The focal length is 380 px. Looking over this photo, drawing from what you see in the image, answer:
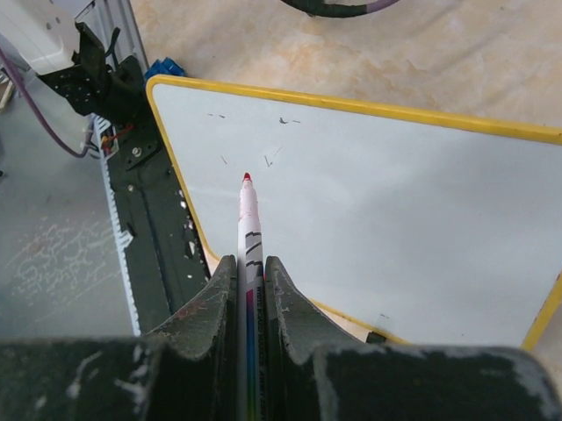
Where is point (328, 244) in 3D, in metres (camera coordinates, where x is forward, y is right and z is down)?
(0.296, 0.037, 0.026)

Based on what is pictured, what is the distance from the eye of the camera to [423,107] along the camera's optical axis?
1.256 ft

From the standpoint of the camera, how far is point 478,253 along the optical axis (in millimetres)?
221

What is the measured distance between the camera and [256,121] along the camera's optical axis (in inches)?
9.93

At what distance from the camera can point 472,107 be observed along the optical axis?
362 mm

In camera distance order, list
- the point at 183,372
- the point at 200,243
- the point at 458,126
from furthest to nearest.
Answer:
the point at 200,243 > the point at 458,126 > the point at 183,372

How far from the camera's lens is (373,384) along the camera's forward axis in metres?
0.032

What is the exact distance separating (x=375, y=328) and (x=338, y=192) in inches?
6.15

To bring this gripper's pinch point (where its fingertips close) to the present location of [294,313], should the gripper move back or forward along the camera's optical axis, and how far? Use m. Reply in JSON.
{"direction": "back", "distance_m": 0.060}

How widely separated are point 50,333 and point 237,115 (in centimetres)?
49.3

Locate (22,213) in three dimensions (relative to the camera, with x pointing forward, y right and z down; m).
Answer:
(0.652, -0.461, 0.005)

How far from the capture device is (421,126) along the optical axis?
19.1 centimetres

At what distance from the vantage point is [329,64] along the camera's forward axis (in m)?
0.444

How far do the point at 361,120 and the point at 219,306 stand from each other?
0.491 ft

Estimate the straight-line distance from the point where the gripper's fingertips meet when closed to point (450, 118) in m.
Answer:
0.115

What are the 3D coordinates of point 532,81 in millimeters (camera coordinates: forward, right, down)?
(345, 224, -115)

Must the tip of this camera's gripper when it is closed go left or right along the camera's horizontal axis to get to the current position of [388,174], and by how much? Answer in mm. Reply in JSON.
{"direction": "right", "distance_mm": 72}

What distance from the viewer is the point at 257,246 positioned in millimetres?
147

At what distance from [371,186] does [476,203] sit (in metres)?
0.059

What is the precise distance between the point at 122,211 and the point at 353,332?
36.4 centimetres

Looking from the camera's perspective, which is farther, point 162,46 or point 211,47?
point 162,46

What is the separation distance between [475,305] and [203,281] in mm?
299

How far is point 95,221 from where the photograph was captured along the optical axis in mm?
559

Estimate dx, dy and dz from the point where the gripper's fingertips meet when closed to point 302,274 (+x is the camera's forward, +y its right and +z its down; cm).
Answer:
(19.8, 2.9, 3.7)

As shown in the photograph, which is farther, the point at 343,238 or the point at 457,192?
the point at 343,238

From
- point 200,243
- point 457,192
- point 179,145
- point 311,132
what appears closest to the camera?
point 457,192
